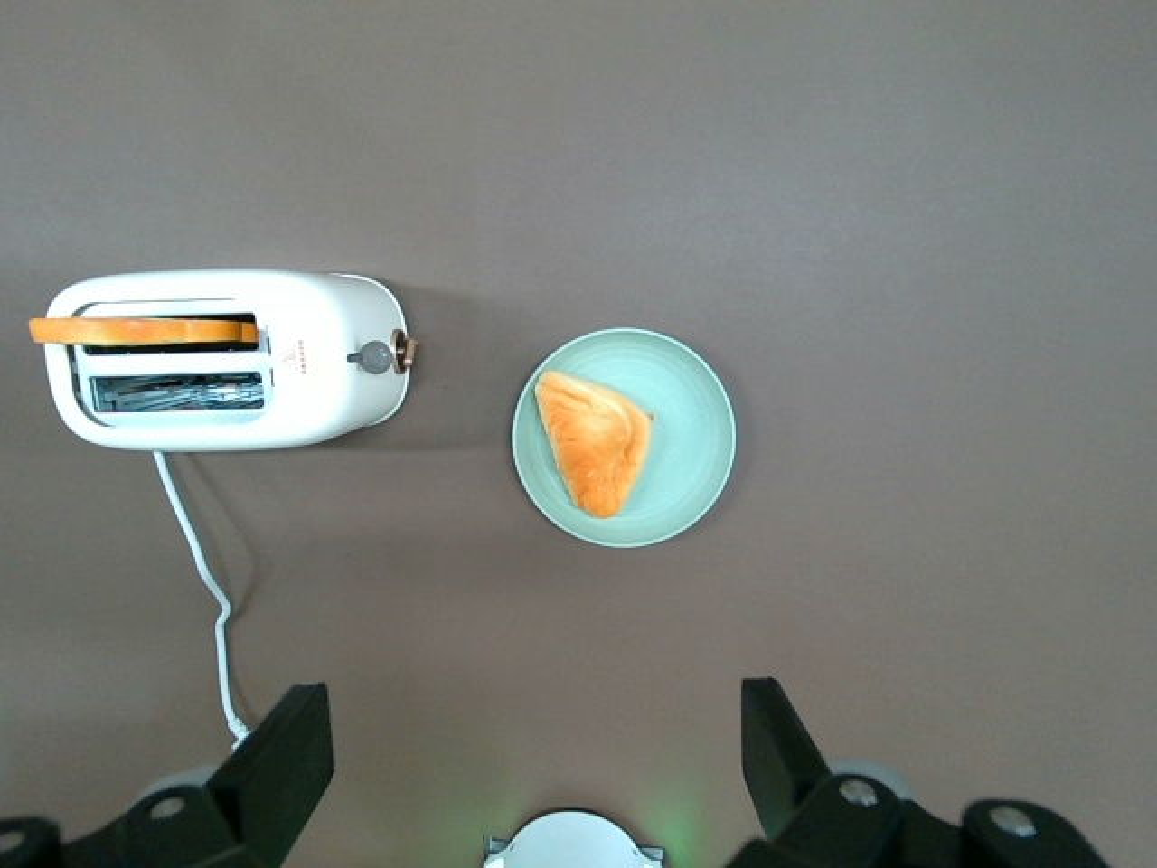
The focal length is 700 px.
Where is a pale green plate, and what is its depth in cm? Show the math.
Position in the image: (644, 366)
Edge pixels: (545, 359), (700, 514)
Size in the image = √((700 - 545)² + (514 - 359)²) = 219 px
Actual size ≈ 19.9 cm
Depth = focal length · actual size / size in the image = 700 · 19.9 / 219 = 63.6 cm
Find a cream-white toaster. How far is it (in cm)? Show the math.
Position in the image: (308, 366)
Edge pixels: (221, 269), (227, 448)
Size in the image = √((227 - 221)² + (448 - 269)²) = 179 px
Actual size ≈ 12.7 cm
Depth = focal length · actual size / size in the image = 700 · 12.7 / 179 = 49.7 cm
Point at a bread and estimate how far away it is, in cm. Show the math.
Position in the image: (597, 433)
Edge pixels: (542, 422), (639, 471)
Size in the image = √((639 - 542)² + (471 - 422)²) = 109 px
Actual size ≈ 9.7 cm
Depth = focal length · actual size / size in the image = 700 · 9.7 / 109 = 62.3 cm
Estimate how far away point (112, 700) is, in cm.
71.2
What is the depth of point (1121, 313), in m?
0.608
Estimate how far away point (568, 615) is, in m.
0.675
